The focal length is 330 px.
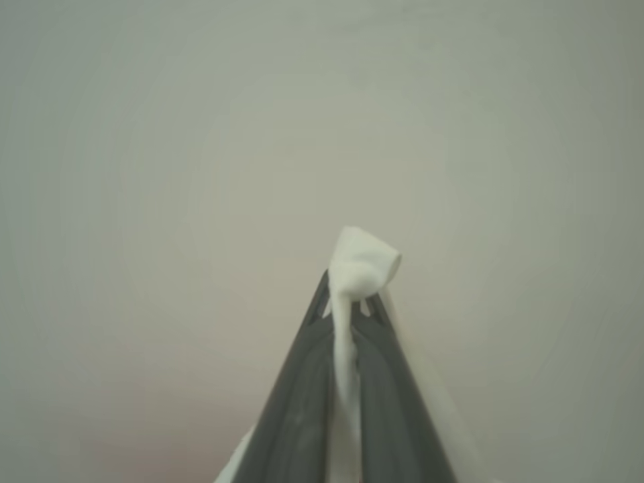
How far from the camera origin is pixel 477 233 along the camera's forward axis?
0.993 ft

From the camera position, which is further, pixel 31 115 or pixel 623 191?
pixel 31 115

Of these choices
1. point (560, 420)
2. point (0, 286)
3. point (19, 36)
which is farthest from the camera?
point (0, 286)

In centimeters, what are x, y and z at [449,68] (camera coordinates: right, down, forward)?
(11.2, -15.1, 28.6)

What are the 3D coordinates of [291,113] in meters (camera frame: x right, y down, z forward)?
(-0.027, -0.119, 0.320)

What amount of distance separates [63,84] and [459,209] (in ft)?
1.318

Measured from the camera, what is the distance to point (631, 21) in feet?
0.804

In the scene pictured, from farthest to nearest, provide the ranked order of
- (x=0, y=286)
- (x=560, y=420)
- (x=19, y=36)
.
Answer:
(x=0, y=286), (x=19, y=36), (x=560, y=420)

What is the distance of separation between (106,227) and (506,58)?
41.8 cm

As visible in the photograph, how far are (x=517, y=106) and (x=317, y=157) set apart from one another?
0.607ft

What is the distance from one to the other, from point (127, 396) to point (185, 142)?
294 millimetres

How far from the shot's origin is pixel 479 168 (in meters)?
0.295

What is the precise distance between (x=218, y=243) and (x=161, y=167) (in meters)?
0.092

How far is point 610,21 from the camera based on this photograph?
9.82 inches

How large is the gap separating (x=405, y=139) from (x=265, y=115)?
13.3 cm

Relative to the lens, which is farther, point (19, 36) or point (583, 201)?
point (19, 36)

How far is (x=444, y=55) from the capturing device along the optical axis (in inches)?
11.18

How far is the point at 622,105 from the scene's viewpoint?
25.6 cm

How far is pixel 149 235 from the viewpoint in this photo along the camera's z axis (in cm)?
36.2

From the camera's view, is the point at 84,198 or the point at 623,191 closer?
the point at 623,191

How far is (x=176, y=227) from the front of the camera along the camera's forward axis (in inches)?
14.03

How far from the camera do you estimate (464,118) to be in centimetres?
29.1

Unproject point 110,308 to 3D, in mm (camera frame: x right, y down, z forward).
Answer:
(-230, 74, 378)
